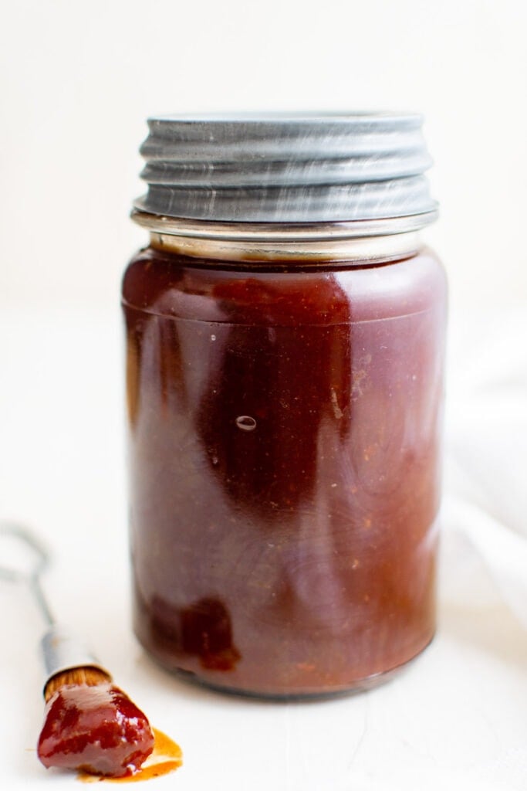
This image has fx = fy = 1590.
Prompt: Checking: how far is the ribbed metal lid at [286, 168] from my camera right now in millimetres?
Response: 365 mm

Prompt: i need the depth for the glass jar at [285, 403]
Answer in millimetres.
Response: 374 mm

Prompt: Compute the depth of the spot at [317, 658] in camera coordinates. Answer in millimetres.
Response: 392 mm

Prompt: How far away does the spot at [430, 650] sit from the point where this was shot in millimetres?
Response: 426 mm

